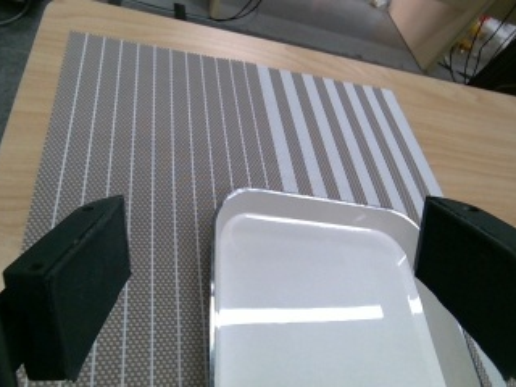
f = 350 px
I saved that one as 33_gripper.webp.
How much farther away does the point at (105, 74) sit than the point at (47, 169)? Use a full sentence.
From the camera, the point at (105, 74) is more distant than the point at (47, 169) by 5.1 centimetres.
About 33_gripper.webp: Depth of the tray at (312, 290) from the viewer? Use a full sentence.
The distance from the camera to the tray at (312, 290) comes out to 20.7 centimetres.
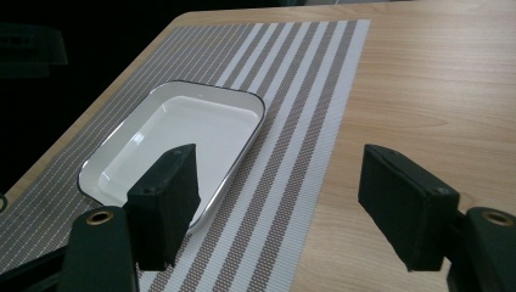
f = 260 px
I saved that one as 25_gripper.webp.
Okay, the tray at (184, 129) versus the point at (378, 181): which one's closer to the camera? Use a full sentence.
Between the tray at (184, 129) and the point at (378, 181), the one more in the foreground is the point at (378, 181).
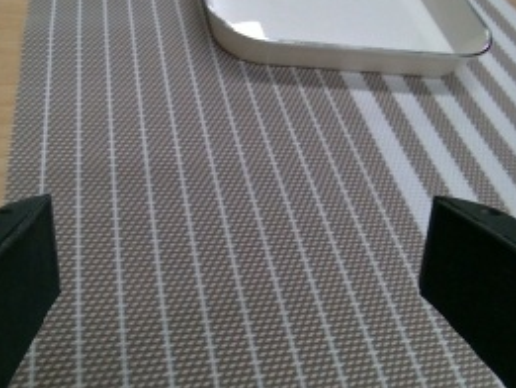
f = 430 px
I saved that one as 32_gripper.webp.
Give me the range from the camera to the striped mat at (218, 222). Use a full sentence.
The range from the camera to the striped mat at (218, 222) is 15.5 centimetres.
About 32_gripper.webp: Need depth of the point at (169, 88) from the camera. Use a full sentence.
Relative to the camera, the point at (169, 88) sits at a depth of 18.9 centimetres.
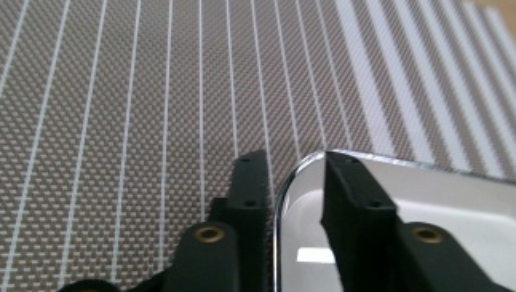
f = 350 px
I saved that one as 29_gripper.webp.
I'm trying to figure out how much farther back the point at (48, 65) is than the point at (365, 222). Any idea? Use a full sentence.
The point at (48, 65) sits deeper in the scene than the point at (365, 222), by 4.5 centimetres.
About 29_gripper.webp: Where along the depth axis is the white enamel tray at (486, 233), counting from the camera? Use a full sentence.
From where the picture was taken, the white enamel tray at (486, 233) is about 14.8 centimetres away.
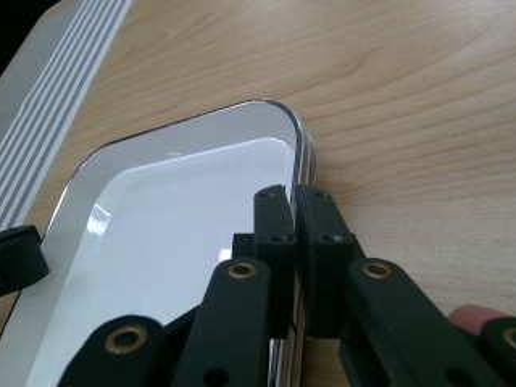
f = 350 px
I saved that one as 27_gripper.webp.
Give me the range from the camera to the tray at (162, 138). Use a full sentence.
The distance between the lens and the tray at (162, 138) is 18.9 centimetres.
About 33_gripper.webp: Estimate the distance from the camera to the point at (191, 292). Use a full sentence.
Looking through the camera, the point at (191, 292) is about 18.2 centimetres away.
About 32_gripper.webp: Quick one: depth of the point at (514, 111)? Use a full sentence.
The camera is separated from the point at (514, 111) by 23.4 centimetres.
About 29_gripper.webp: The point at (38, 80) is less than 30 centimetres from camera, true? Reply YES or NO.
YES
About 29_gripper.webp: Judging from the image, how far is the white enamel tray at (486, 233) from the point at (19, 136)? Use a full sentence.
Measured point to point, the white enamel tray at (486, 233) and the point at (19, 136) are 18.2 centimetres apart.
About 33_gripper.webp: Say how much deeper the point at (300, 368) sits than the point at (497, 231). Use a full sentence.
The camera's distance to the point at (300, 368) is greater than its distance to the point at (497, 231) by 10.8 centimetres.
